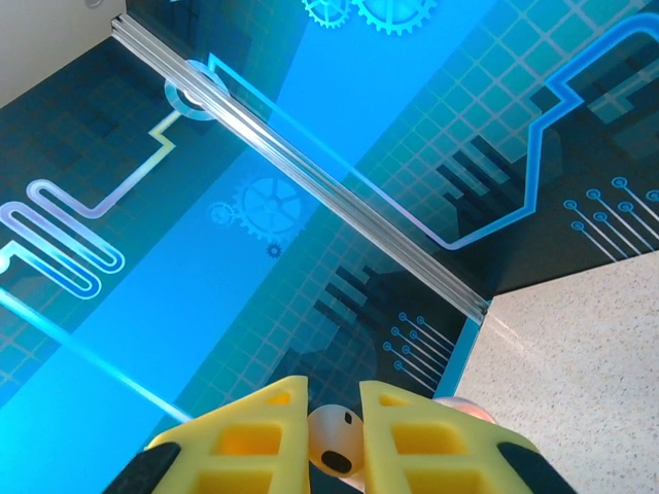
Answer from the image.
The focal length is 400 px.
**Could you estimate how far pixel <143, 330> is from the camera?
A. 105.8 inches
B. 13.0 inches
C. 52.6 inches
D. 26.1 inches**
D.

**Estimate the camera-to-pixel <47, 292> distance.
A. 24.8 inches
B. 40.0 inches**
A.

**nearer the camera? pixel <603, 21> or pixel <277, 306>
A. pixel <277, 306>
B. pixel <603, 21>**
B.

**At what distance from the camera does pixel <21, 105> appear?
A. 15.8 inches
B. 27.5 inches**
B.

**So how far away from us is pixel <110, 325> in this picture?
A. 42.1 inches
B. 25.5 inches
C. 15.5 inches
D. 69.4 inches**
B.

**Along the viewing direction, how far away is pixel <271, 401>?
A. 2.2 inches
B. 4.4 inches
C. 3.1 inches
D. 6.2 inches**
C.

